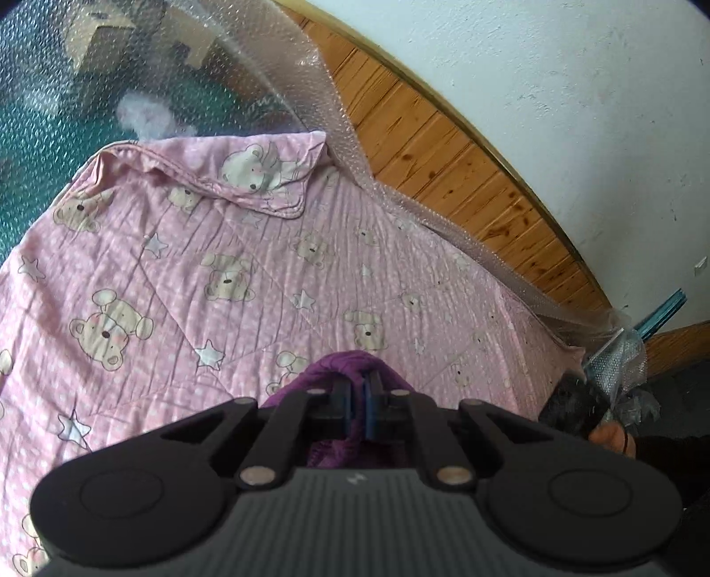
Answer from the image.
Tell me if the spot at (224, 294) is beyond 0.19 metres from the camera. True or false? True
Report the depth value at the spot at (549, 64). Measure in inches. 16.2
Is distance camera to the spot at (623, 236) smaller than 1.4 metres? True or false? True
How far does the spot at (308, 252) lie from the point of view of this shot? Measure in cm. 39.8
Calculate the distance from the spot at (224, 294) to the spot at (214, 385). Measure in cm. 8.9
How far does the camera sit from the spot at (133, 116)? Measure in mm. 304
